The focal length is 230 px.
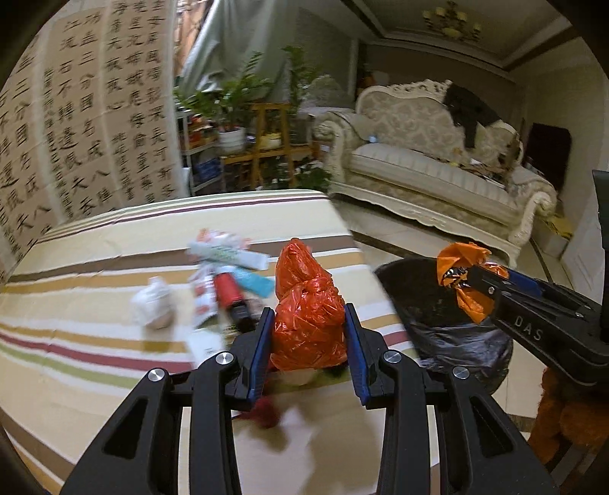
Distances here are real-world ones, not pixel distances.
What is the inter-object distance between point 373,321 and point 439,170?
1.460 metres

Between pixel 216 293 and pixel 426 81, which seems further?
pixel 426 81

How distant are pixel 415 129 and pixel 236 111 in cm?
148.1

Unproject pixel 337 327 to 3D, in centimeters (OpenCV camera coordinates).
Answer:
(1.4, 3.4, 10.9)

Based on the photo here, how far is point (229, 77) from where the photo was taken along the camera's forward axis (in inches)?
42.13

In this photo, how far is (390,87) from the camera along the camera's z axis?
170.2 centimetres

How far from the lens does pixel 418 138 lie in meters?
1.666

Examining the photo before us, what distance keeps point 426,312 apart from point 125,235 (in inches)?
22.44

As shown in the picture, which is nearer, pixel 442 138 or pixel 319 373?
pixel 319 373

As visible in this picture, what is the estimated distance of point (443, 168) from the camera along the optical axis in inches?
49.93

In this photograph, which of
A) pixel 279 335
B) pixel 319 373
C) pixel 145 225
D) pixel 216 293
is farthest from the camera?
pixel 145 225

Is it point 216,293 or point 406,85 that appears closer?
point 216,293

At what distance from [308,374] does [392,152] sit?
5.286 feet

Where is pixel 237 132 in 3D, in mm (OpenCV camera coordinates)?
(-372, -656, 1073)

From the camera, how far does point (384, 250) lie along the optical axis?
1350mm

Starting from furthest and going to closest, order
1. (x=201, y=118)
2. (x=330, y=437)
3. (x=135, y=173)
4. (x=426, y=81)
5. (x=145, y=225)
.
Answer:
(x=426, y=81) > (x=201, y=118) > (x=135, y=173) > (x=145, y=225) > (x=330, y=437)

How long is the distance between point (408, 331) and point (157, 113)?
1169 mm

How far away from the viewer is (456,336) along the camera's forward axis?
1.098ft

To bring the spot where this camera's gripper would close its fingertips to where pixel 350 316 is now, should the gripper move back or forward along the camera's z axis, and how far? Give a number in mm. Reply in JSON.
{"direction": "back", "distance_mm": 24}

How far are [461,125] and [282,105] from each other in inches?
59.21

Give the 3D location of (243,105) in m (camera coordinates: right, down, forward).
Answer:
(-0.356, -0.843, 1.071)

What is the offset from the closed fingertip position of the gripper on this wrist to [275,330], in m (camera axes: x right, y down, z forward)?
(-0.015, 0.000, -0.024)

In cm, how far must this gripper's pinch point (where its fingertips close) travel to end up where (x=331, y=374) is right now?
7.1

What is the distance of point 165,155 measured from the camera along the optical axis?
0.858 m

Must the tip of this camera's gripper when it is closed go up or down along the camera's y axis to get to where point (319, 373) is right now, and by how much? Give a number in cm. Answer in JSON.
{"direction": "down", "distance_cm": 5.8}

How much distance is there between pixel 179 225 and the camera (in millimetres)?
328

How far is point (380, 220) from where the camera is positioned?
1.615m
